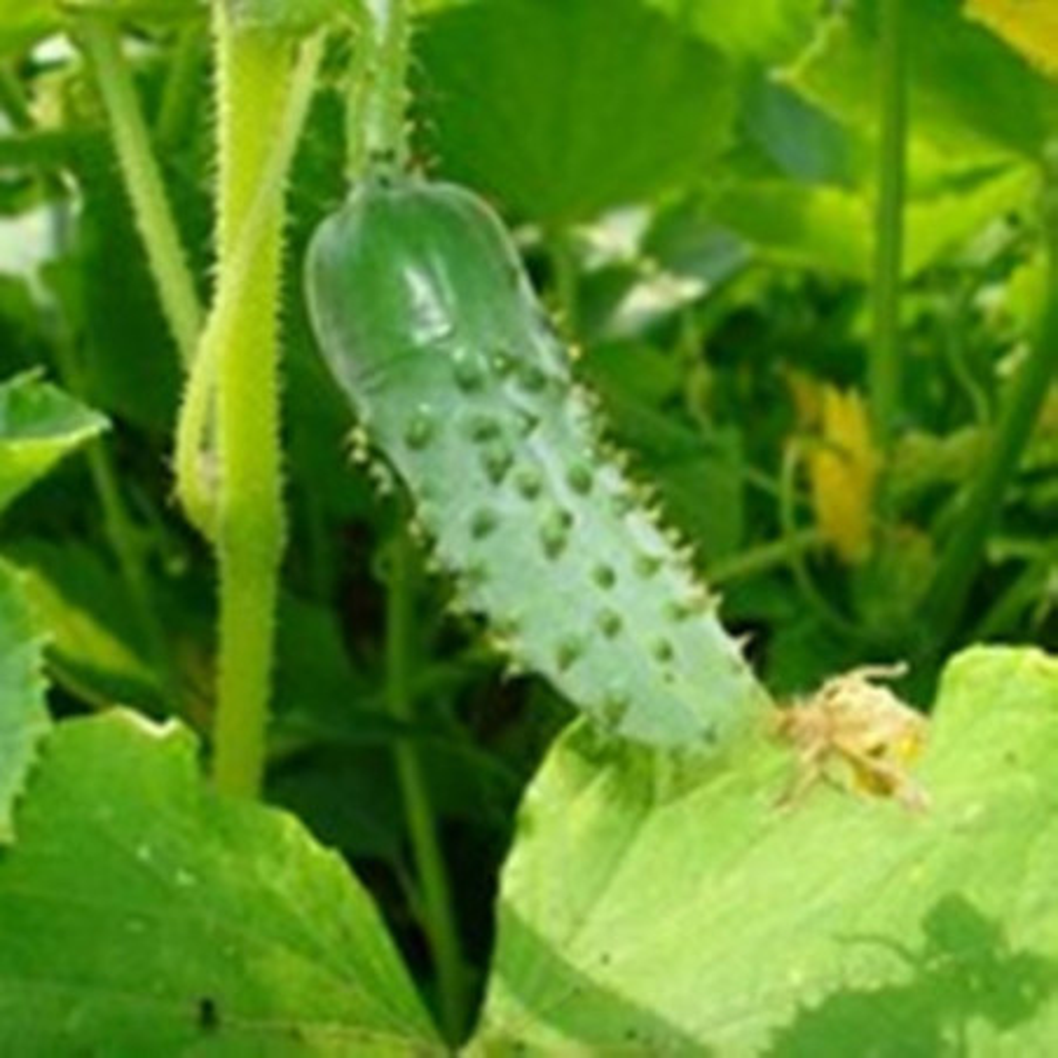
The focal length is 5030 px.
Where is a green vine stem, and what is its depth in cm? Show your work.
Location: (249, 396)
Endpoints: (242, 789), (249, 31)
Size in pixels = √((249 - 242)² + (789 - 31)²) = 758 px
True size ≈ 12.4 cm
Distance = focal length × true size / size in pixels = 5030 × 12.4 / 758 = 82.3 cm
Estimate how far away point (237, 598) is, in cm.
86.1
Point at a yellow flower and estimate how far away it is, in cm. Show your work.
Location: (843, 473)
Endpoints: (834, 387), (848, 562)
Size in pixels = √((848 - 834)² + (562 - 387)²) = 176 px
True size ≈ 3.7 cm
Distance = focal length × true size / size in pixels = 5030 × 3.7 / 176 = 105.7 cm
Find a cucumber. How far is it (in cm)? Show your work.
Location: (518, 466)
Endpoints: (349, 200), (696, 747)
Size in pixels = √((696 - 349)² + (747 - 200)²) = 648 px
True size ≈ 10.1 cm
Distance = focal length × true size / size in pixels = 5030 × 10.1 / 648 = 78.4 cm
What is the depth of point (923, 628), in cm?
103.1
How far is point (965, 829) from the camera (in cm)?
80.5
